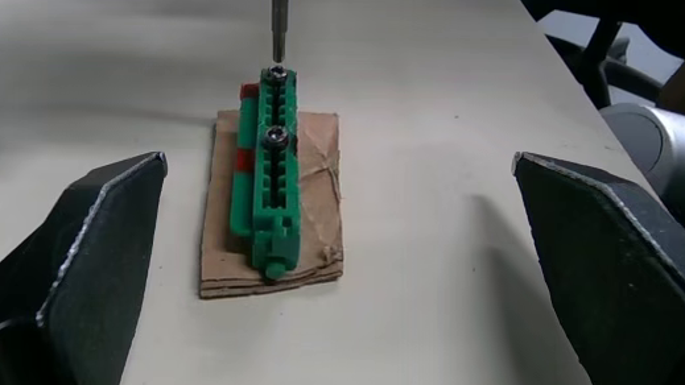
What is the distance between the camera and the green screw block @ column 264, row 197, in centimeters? The camera is 9.6 cm from the green screw block @ column 264, row 197.
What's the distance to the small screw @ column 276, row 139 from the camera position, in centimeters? Estimated at 10.2 cm.
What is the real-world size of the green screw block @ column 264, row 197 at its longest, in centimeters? close to 4.2 cm
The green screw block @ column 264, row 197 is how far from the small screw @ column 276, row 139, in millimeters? It's about 12 mm.
